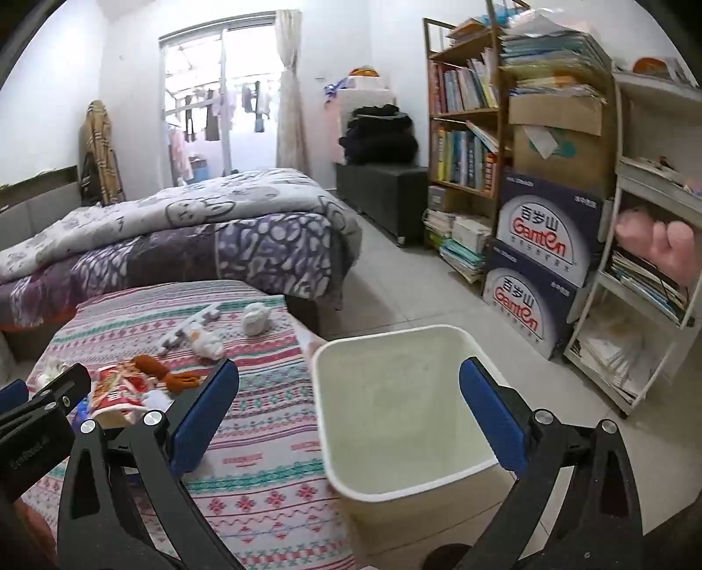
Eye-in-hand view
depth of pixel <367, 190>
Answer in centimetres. approx. 165.0 cm
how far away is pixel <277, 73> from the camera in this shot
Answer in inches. approx. 77.1 in
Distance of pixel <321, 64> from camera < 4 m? yes
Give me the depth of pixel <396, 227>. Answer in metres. approx. 1.319 m
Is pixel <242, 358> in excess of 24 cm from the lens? yes
